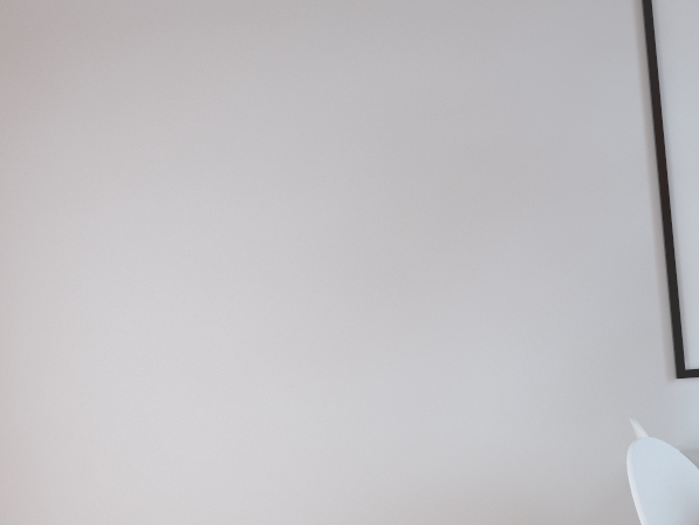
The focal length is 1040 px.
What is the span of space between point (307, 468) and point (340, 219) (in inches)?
25.6

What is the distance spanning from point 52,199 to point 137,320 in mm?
412

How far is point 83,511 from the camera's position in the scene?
2726 millimetres

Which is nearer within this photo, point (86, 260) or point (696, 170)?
point (696, 170)

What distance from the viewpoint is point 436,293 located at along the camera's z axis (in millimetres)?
2670

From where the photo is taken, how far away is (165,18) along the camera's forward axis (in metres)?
2.82

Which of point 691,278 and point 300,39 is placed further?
point 300,39

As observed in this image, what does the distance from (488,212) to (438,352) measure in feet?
1.24

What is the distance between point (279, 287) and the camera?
272cm

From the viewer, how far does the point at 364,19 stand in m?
2.75

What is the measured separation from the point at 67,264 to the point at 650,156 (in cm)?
154

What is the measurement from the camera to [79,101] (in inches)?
111

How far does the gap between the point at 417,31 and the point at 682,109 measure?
0.69 meters

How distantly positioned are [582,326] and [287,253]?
77 cm

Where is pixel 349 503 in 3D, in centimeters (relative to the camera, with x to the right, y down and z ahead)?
(0, 62, 265)

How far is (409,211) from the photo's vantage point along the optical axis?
8.84 feet

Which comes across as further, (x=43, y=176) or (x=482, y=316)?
(x=43, y=176)

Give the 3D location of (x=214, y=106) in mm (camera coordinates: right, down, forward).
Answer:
(-360, -416, 2782)

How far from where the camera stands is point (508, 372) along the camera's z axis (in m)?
2.63

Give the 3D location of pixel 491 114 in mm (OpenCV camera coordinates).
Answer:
(360, -376, 2692)

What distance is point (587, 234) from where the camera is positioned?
2.64m
